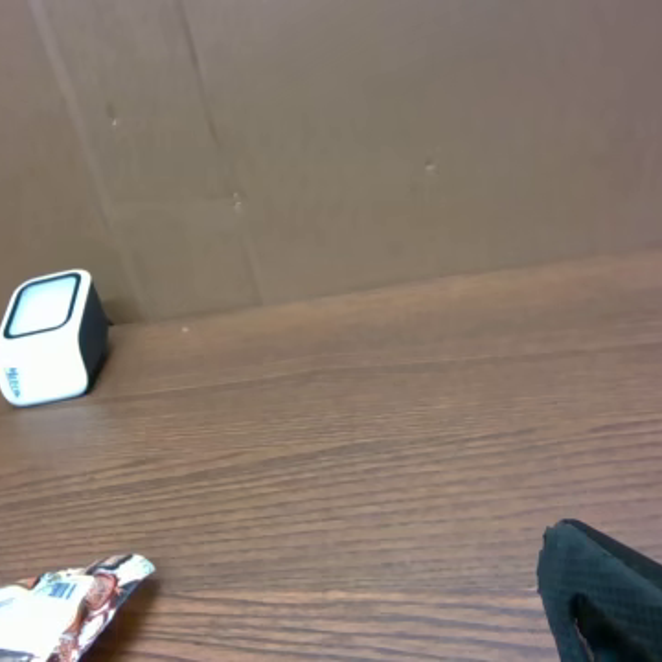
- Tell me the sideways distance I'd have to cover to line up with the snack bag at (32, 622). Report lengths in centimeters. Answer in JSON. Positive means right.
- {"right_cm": -9.2}
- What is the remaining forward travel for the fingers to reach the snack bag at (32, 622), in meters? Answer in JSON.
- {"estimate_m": 0.097}
